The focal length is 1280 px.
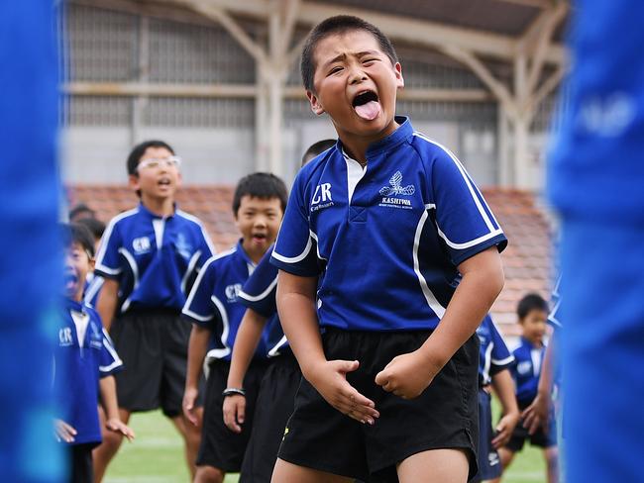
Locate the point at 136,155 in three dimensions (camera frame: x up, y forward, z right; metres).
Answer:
(0.47, 7.02, -1.02)

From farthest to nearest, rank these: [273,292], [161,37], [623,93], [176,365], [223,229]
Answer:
1. [161,37]
2. [223,229]
3. [176,365]
4. [273,292]
5. [623,93]

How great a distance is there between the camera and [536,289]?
17.9m

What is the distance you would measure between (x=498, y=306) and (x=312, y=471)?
14499 mm

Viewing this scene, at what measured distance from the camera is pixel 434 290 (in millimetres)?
3127

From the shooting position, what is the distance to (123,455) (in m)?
8.46

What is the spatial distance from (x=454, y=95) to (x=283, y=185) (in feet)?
60.3

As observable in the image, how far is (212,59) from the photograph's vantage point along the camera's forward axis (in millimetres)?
22781

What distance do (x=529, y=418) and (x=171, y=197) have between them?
3084 mm

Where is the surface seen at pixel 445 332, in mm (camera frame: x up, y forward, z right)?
(-207, 2926, 282)

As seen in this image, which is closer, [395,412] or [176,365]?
[395,412]

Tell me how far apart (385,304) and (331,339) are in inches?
7.4

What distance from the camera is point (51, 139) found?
155 centimetres

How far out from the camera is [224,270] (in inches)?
218

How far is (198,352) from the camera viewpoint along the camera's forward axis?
5555 mm

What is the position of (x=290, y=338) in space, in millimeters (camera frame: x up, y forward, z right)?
(-245, 3244, -79)

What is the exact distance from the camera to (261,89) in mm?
22453

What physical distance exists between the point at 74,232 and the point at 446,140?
60.3 feet

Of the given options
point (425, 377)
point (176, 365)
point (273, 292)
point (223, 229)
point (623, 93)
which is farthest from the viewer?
point (223, 229)

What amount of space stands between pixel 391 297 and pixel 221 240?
15.7 m

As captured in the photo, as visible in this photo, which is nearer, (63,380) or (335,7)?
(63,380)

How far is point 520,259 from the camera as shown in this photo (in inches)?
762

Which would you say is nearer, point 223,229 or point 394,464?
point 394,464
